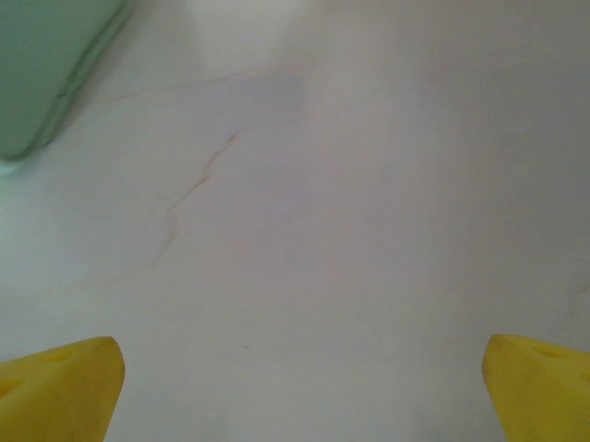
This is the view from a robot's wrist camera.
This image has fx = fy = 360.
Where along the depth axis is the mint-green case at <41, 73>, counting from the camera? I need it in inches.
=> 8.7 in.
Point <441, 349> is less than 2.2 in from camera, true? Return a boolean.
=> False
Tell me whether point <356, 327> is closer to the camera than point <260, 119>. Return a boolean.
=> True
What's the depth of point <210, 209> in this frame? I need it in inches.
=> 7.4 in.
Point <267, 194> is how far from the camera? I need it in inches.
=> 7.5 in.
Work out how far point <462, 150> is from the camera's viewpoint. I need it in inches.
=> 7.9 in.
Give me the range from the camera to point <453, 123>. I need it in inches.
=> 8.4 in.
